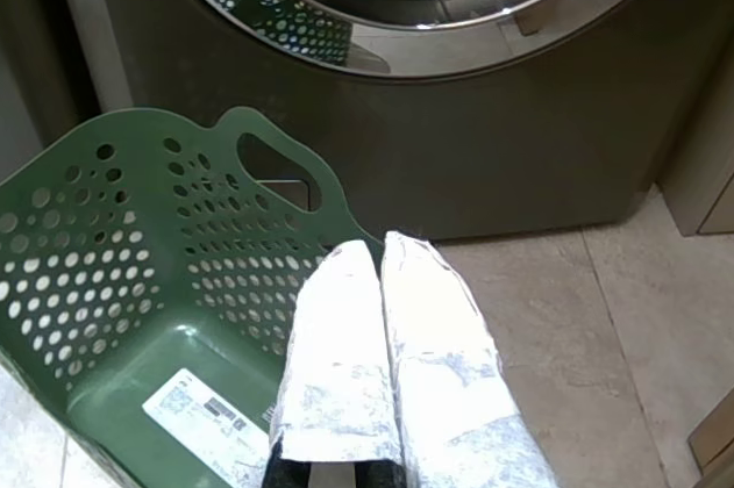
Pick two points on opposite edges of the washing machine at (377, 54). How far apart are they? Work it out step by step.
Physical size ≈ 63.7 cm
Endpoints: (85, 54), (717, 54)
Size in the image = 717 − 85 = 632 px
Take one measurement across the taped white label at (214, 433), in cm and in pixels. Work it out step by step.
Physical size ≈ 6.7 cm
Endpoints: (196, 455), (236, 409)
Size in the image = √((236 − 196)² + (455 − 409)²) = 61 px
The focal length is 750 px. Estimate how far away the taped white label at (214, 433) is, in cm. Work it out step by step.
Distance from the camera = focal length × physical size ÷ size in the image = 750 × 6.7 ÷ 61 = 82.4 cm
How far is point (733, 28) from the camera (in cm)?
79.0
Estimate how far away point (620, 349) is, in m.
0.887
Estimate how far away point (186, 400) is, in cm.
85.2
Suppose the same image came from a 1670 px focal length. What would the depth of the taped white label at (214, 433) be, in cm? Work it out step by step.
Distance from the camera = focal length × physical size ÷ size in the image = 1670 × 6.7 ÷ 61 = 183.4 cm
